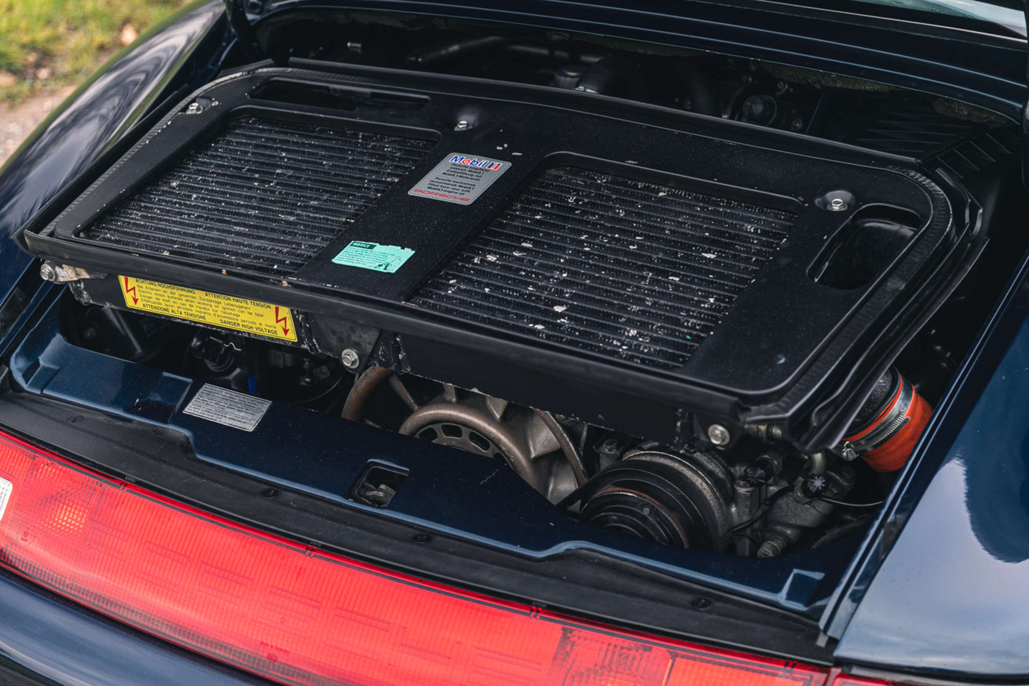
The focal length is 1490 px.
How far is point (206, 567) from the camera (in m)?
1.303
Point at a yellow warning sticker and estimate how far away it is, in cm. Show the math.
Position in the image: (209, 307)
Edges: (118, 282), (295, 330)
Size in pixels = sqrt((295 - 118)**2 + (330 - 282)**2) = 183 px
Real size ~ 16.8 cm
Depth = focal length * real size / size in pixels = 1490 * 16.8 / 183 = 136.8 cm
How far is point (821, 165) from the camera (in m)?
1.373
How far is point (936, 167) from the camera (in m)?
1.381
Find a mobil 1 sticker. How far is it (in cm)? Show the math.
Position in the image: (459, 178)
Edges: (407, 193), (510, 164)
Size in pixels = sqrt((510 - 407)**2 + (193 - 164)**2) = 107 px
Real size ~ 10.1 cm
Depth = focal length * real size / size in pixels = 1490 * 10.1 / 107 = 140.6 cm
